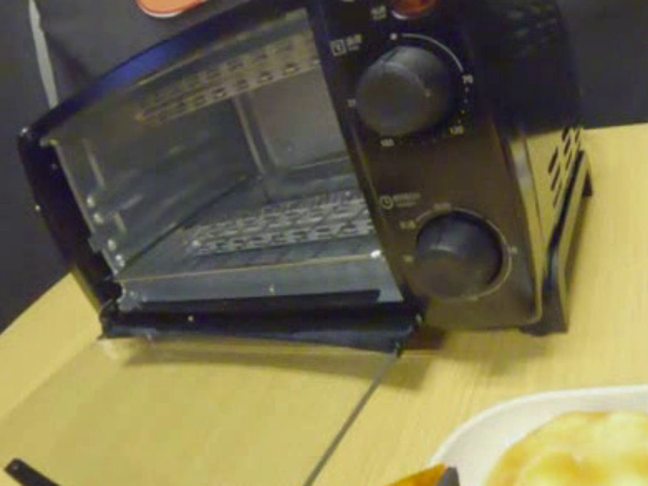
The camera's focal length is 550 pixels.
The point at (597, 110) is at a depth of 587 mm.
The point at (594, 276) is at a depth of 278 mm.
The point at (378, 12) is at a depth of 181 mm.
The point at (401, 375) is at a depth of 272 mm.
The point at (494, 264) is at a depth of 214 mm.
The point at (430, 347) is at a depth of 284 mm.
